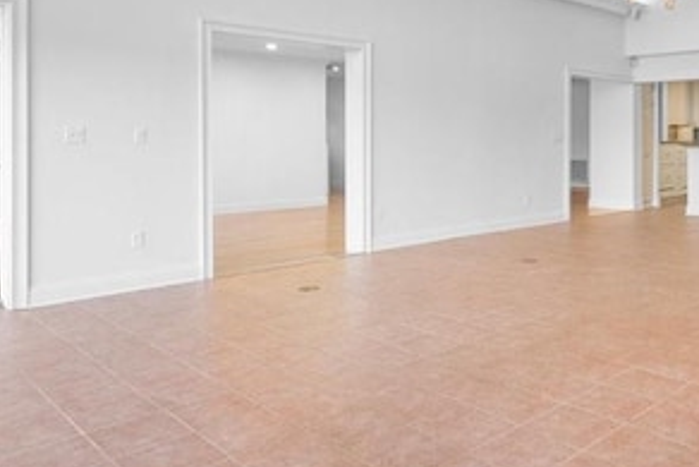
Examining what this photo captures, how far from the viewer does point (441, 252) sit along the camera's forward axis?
22.7ft

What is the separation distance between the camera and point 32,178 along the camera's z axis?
17.3 feet

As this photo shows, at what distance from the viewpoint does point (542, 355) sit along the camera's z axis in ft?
12.2

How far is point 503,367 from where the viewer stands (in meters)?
3.57

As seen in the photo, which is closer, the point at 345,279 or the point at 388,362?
the point at 388,362

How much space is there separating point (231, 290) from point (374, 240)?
184 centimetres

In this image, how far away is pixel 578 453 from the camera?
2.61 metres

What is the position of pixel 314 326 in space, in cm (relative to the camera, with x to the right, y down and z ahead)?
(-17, 54, 452)

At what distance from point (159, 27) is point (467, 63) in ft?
11.2

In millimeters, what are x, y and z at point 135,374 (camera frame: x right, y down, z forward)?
(-988, 653, 3861)

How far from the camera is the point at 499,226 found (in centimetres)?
820

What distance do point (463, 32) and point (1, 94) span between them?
4385 mm

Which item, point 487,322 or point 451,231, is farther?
point 451,231

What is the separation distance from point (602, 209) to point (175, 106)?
661 cm

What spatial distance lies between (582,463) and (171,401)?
6.02 ft

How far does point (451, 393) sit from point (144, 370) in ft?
5.18

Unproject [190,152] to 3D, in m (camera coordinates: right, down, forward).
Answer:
(-1.20, -0.67, 5.89)

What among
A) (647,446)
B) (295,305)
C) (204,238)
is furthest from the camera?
(204,238)

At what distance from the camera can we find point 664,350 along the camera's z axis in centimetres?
363

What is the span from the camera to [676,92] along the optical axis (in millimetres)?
10779

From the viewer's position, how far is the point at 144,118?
18.5 feet

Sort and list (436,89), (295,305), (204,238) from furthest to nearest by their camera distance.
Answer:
(436,89) → (204,238) → (295,305)

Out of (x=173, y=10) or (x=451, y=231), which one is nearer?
(x=173, y=10)
